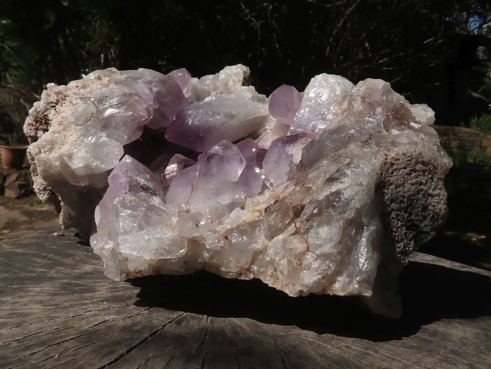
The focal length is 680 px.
### Length of the mineral specimen?
About 265 mm.

